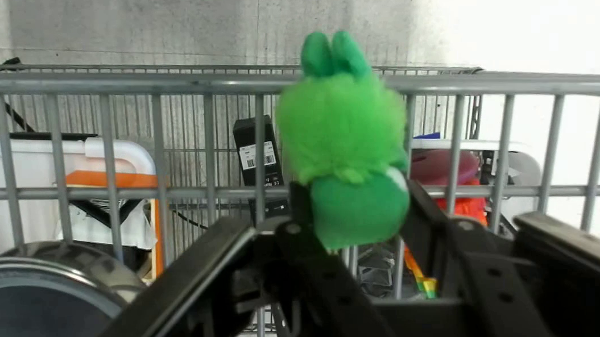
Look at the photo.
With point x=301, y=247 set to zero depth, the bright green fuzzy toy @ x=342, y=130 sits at 3 cm.
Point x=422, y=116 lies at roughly 92 cm from the camera.
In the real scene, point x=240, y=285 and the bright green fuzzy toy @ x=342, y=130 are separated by 7 cm, point to point.
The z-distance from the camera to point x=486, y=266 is 11 cm.
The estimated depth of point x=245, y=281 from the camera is 10 cm.
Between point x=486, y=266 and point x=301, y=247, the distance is 5 cm.
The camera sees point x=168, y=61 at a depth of 85 cm.
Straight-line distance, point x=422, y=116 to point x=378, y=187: 81 cm.
